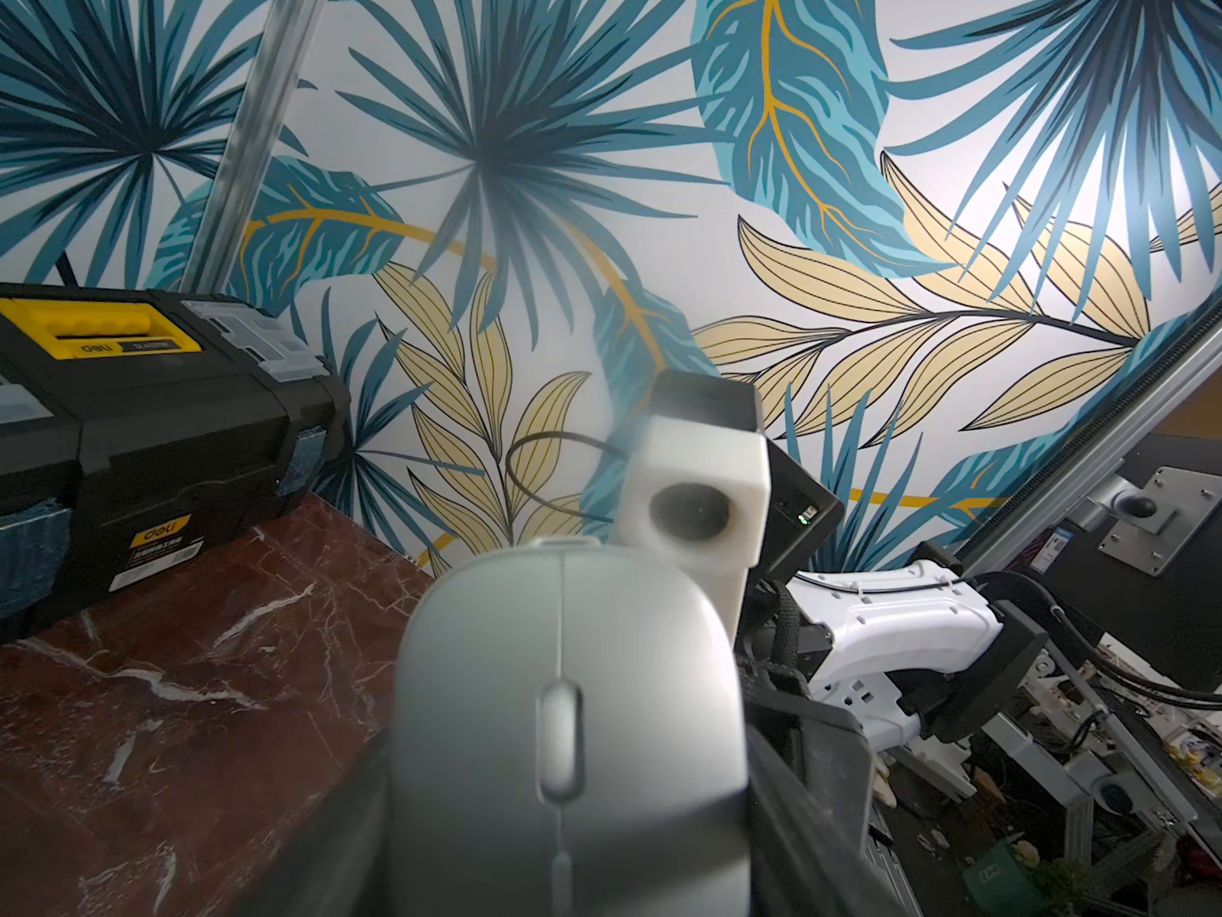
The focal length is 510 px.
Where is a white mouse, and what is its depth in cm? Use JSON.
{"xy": [573, 759], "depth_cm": 7.3}
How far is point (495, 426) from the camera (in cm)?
70.3
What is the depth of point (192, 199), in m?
0.63
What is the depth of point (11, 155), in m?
0.45
